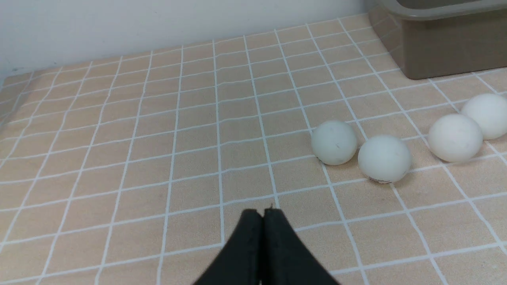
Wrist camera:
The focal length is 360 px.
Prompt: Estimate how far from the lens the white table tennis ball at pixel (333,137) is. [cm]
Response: 30.1 centimetres

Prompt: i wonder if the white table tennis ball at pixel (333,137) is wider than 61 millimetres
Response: no

